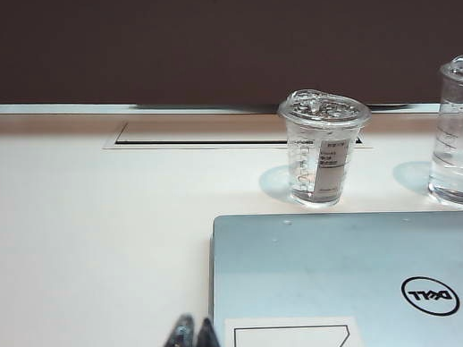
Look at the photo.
Question: Need depth of the thin silver-grey laptop at [372, 293] from the camera. (Unit: millimetres) Number only.
Answer: 306

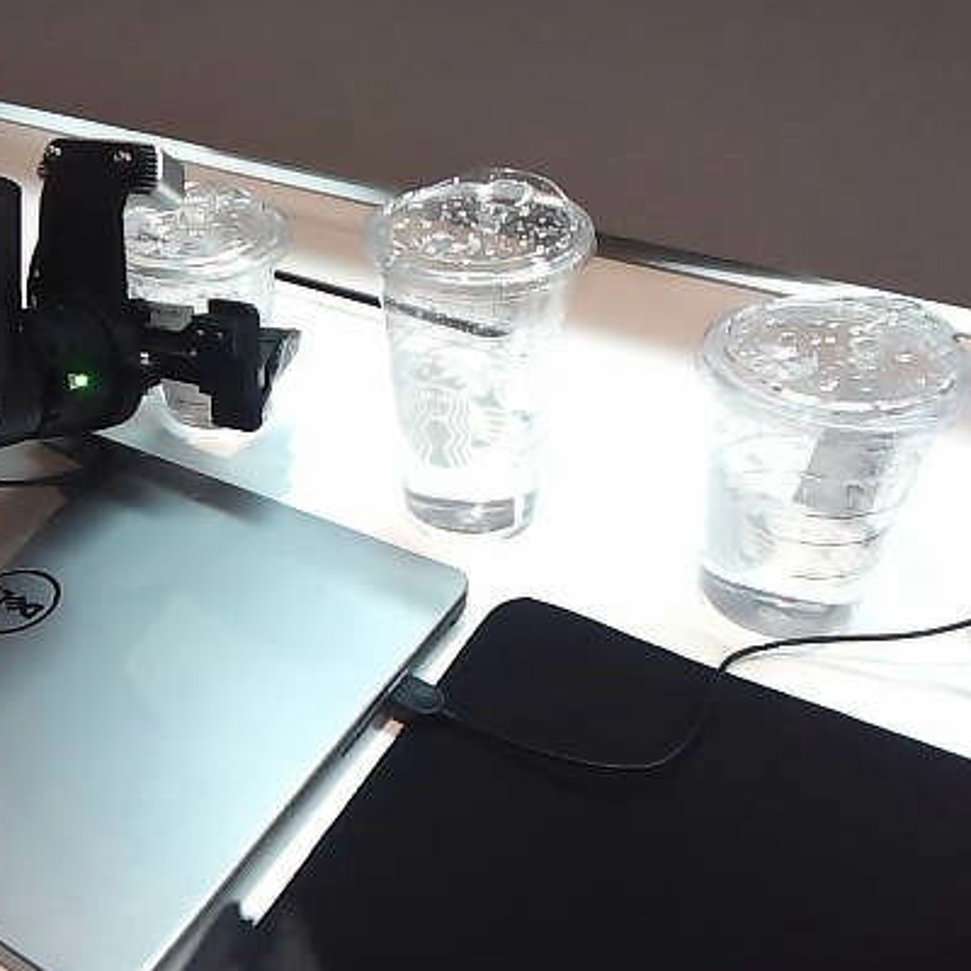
Question: Need depth of the closed laptop at [42, 722] from the camera. (Unit: millimetres) Number only.
Answer: 414

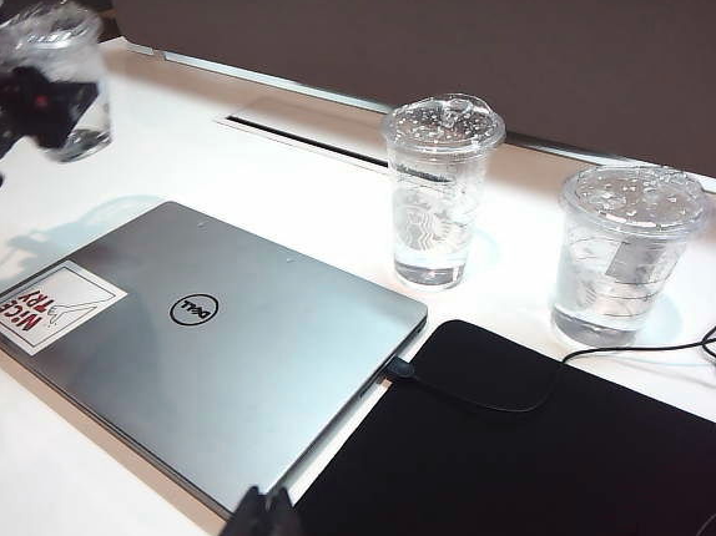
Question: Need depth of the coffee cup at [59, 70] from the camera. (Unit: millimetres) Number only.
Answer: 416

